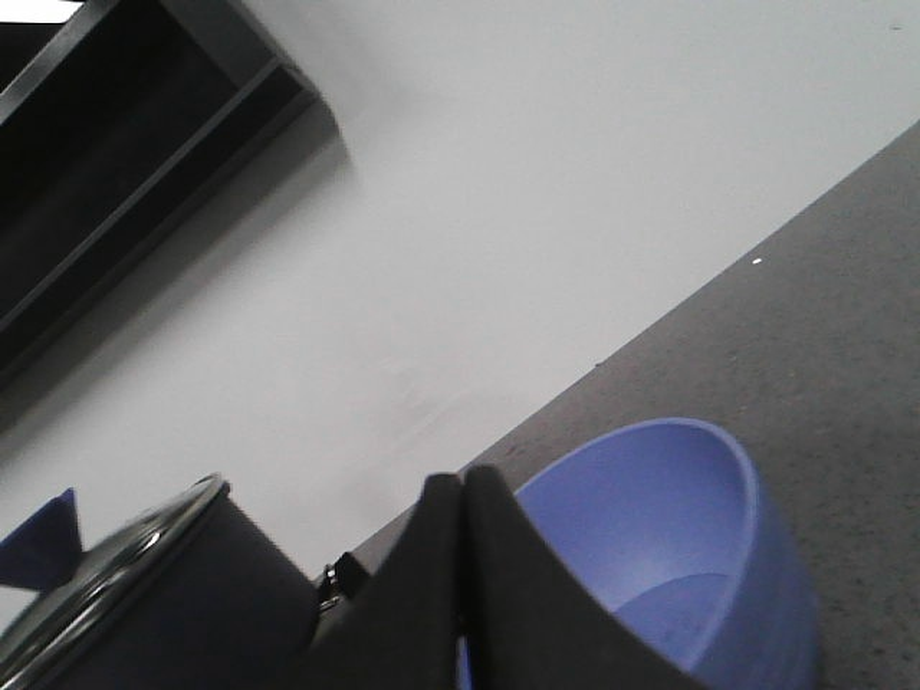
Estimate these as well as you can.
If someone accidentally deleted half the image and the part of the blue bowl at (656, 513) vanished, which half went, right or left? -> Right
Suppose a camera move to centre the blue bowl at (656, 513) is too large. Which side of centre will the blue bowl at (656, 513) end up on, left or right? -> Left
